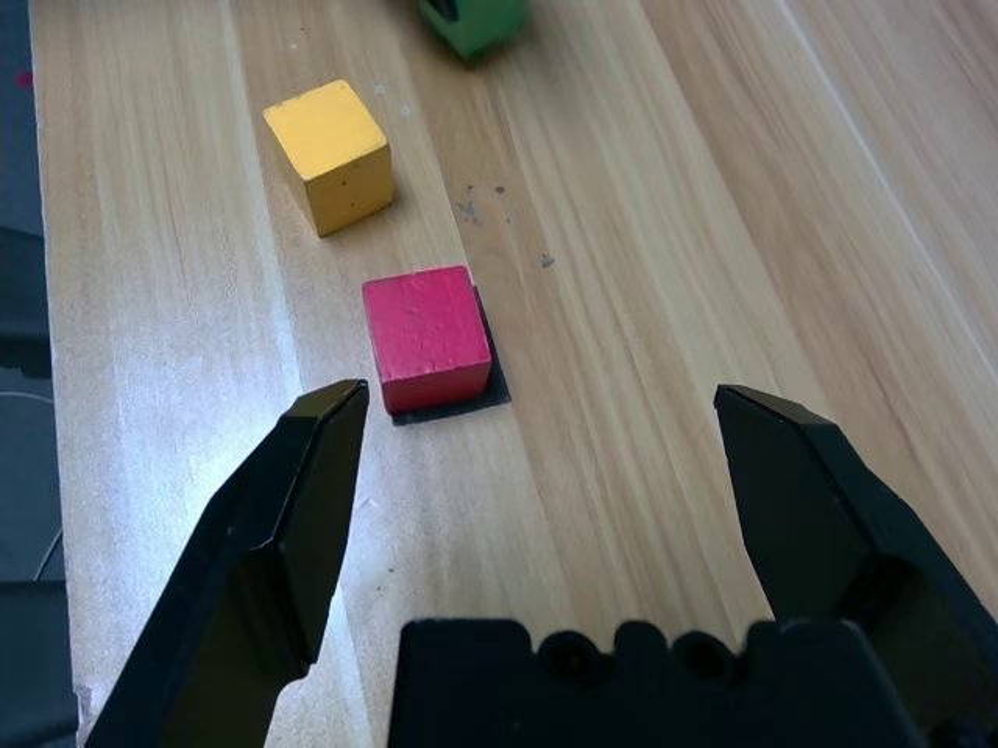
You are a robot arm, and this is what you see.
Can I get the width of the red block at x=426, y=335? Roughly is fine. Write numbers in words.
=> Thirty-nine millimetres
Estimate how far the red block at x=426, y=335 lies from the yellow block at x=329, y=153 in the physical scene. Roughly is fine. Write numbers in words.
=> Eighty-seven millimetres
